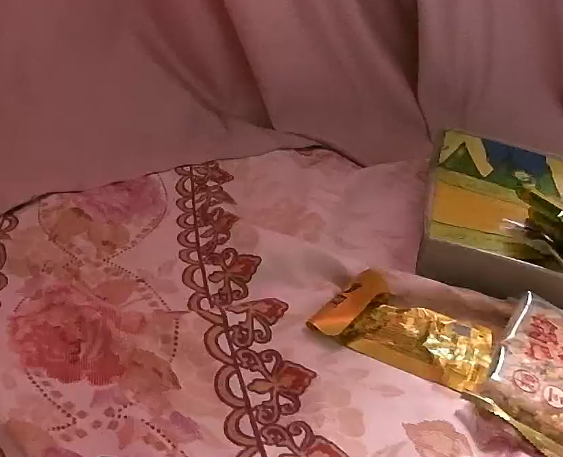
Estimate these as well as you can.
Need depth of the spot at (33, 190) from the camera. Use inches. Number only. 15
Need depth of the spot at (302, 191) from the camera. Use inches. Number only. 17
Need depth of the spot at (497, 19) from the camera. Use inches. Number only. 24
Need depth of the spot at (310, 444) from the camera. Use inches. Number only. 9
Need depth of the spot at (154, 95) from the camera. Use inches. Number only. 21
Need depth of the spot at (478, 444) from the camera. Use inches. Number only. 9
